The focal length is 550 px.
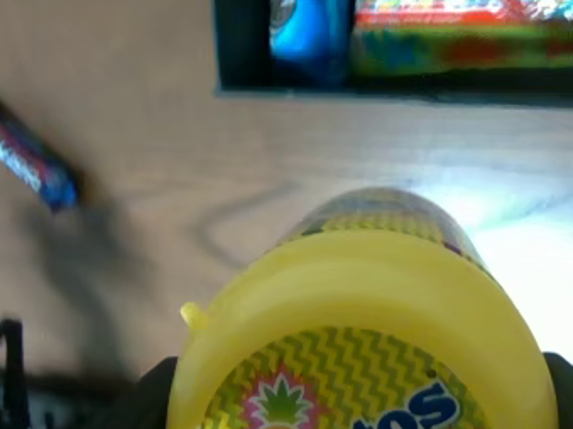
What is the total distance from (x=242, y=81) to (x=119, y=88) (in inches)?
6.82

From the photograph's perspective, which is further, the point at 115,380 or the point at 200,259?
the point at 115,380

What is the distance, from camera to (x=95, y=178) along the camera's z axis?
47.1 cm

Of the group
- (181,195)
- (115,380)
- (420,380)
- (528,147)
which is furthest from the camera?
(115,380)

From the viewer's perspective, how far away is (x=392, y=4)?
271 mm

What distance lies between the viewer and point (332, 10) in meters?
0.278

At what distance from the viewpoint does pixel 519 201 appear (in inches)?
11.61

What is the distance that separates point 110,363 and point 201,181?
232 millimetres

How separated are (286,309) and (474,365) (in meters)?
0.024

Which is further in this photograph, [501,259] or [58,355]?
[58,355]

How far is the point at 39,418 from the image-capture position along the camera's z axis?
0.562 meters

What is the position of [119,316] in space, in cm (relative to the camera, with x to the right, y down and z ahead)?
(-14.7, 9.0, 51.0)

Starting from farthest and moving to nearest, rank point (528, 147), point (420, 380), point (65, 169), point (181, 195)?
point (65, 169) > point (181, 195) > point (528, 147) > point (420, 380)

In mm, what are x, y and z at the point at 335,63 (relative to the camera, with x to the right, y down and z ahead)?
(26, -80, 288)

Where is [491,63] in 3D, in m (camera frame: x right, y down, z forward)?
(0.101, -0.075, 0.259)

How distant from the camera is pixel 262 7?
29.3 centimetres

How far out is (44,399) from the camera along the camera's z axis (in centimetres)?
57.7

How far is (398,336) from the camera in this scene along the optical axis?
65 millimetres

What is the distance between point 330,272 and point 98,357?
1.723 feet

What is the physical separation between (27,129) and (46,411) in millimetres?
274

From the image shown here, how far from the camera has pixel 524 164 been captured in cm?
28.7

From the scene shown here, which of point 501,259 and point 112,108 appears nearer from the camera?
point 501,259

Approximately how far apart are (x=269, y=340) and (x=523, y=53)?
0.765ft
